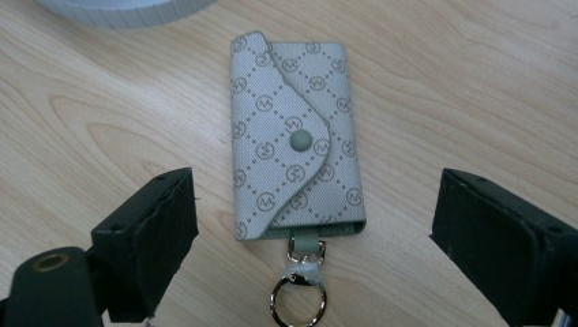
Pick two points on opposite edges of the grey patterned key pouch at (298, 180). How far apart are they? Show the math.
Physical size: about 12.6 cm
Opposite edges: (293, 42), (302, 283)
Apparent size = sqrt((302 - 293)^2 + (283 - 42)^2) = 241 px
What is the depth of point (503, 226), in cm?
6.7
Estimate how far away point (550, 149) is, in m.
0.17
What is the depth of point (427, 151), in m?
0.17
